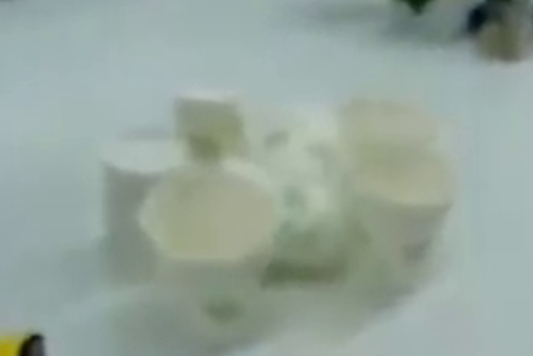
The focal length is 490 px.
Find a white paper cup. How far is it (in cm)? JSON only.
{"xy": [212, 214], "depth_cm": 24.8}
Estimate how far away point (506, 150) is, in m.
0.50
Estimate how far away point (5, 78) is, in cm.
55.5
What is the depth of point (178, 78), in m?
0.59
